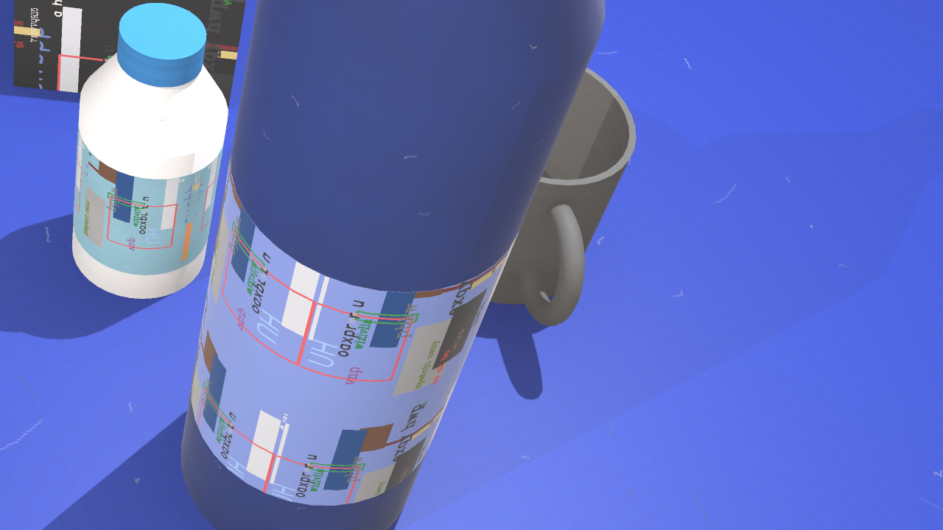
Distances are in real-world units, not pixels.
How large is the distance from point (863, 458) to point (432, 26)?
1.163ft

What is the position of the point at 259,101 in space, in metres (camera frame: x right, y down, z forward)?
(-0.055, -0.043, 0.354)

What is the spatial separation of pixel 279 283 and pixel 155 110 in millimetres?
127

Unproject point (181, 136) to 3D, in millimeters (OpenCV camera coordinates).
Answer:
(-104, -46, 487)

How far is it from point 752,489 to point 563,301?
11.4 cm

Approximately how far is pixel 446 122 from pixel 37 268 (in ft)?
0.90

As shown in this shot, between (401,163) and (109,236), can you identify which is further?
(109,236)

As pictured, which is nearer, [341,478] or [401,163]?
[401,163]

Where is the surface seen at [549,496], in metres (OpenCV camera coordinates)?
(0.030, 0.091, 0.533)

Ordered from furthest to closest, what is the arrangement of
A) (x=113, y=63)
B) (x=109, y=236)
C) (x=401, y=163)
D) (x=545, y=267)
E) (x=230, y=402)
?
(x=545, y=267)
(x=109, y=236)
(x=113, y=63)
(x=230, y=402)
(x=401, y=163)

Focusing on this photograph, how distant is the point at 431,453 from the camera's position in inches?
20.93

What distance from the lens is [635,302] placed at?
61.3 centimetres

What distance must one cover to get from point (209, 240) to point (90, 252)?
5.7cm

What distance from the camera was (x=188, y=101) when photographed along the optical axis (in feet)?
1.59

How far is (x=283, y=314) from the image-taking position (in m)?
0.39

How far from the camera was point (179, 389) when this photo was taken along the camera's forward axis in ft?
1.71

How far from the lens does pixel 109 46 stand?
0.59 meters

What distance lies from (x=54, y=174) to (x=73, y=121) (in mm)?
33

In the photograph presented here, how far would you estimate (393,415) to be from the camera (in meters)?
0.43

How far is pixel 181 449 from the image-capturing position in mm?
502

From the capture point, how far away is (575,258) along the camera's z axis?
1.745 ft

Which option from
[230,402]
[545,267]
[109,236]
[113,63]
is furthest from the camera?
[545,267]
